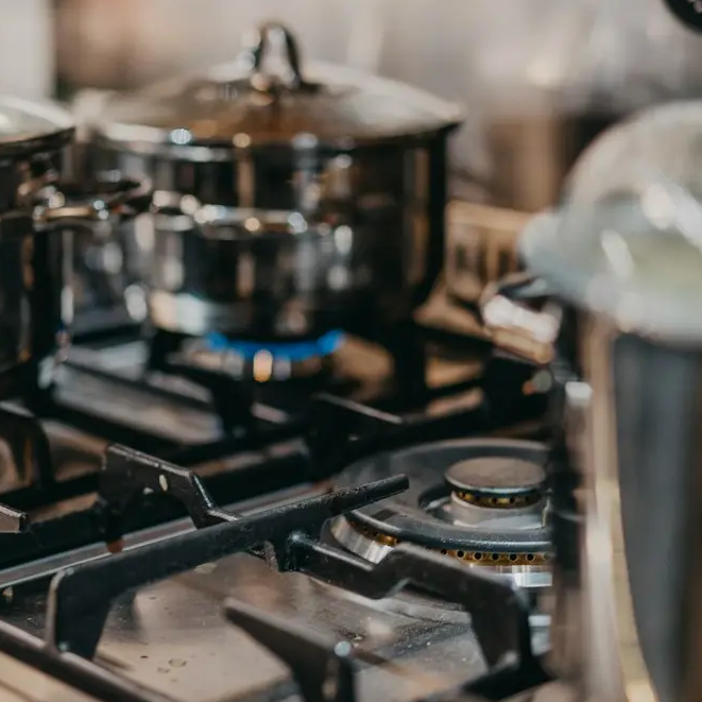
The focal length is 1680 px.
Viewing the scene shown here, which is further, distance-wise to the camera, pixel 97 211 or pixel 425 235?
pixel 425 235

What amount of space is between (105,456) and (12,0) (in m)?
1.05

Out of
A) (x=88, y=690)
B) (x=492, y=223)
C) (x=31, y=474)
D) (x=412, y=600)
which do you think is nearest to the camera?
(x=88, y=690)

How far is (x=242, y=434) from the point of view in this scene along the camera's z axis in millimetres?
1228

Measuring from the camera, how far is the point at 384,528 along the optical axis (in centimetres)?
100

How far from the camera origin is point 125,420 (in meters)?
1.32

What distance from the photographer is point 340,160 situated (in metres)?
1.24

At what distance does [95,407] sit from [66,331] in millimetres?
111

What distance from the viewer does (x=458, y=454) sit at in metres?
1.16

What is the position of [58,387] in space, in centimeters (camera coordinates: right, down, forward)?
(-25, 3, 143)

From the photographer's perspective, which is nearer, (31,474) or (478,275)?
(31,474)

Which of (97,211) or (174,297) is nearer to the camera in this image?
(97,211)

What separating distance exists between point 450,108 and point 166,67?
0.54 metres

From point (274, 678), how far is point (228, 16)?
96cm

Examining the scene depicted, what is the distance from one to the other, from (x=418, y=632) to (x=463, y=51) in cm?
69

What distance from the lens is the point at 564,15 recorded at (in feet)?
4.62

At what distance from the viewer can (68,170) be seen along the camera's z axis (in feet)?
4.87

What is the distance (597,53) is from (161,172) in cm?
38

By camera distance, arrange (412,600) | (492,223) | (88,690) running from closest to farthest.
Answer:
(88,690) → (412,600) → (492,223)

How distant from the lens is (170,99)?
131cm

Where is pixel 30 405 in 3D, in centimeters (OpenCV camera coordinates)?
(-26, 4, 134)

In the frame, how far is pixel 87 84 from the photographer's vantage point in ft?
6.12

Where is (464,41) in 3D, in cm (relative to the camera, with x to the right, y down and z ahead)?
(10, -28, 149)
